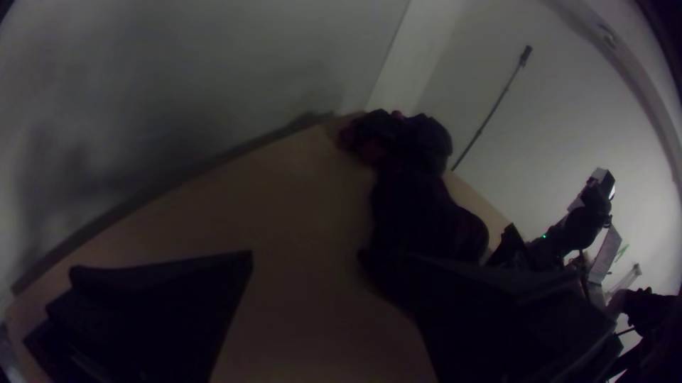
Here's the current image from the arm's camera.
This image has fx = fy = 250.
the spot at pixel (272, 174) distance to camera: 20.0 inches
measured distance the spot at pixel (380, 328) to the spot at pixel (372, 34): 36.8 inches
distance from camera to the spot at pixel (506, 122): 41.0 inches
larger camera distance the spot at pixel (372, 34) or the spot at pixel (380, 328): the spot at pixel (372, 34)
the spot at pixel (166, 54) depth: 12.9 inches
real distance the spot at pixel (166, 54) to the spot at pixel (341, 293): 20.8 inches
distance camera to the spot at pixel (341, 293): 14.6 inches
